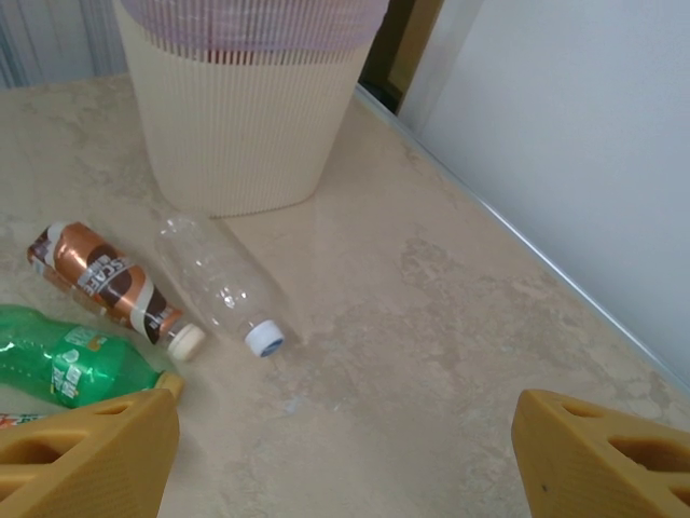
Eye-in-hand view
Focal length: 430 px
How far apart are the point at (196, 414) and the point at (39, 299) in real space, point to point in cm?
approximately 18.4 centimeters
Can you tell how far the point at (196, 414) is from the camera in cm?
approximately 36.2 centimeters
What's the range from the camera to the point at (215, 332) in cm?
approximately 41.1 centimeters
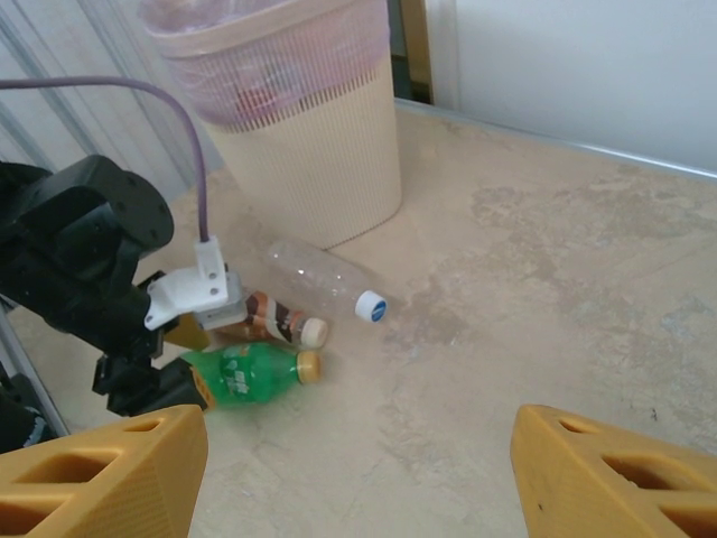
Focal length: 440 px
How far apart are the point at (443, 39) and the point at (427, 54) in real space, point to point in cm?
approximately 4.7 centimeters
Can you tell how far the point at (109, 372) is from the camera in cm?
approximately 34.4 centimeters
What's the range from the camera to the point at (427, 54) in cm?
approximately 83.3 centimeters
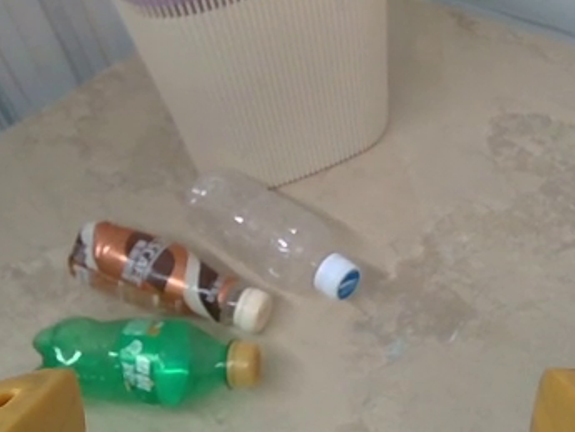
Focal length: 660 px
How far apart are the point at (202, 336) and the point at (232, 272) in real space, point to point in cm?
approximately 9.9 centimeters
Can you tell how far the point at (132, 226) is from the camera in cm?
approximately 62.1 centimeters
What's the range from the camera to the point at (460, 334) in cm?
approximately 47.8 centimeters
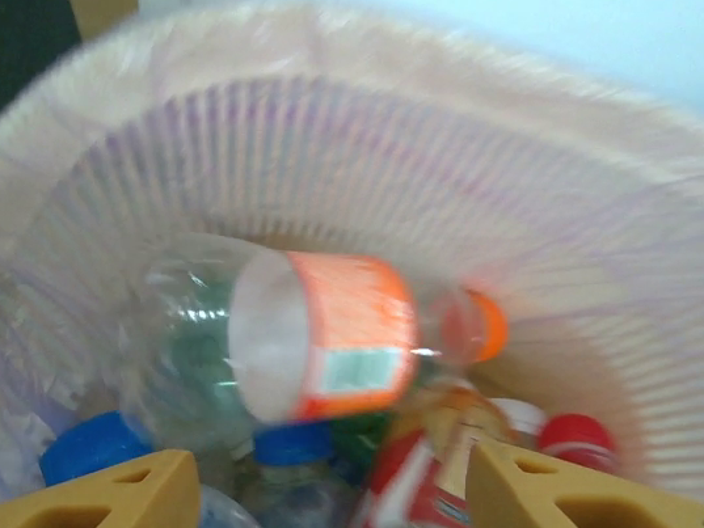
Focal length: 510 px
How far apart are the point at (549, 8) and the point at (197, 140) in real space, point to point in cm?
approximately 42.8 centimeters
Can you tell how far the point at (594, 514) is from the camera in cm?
approximately 7.2 centimeters
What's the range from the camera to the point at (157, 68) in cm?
approximately 11.9 centimeters
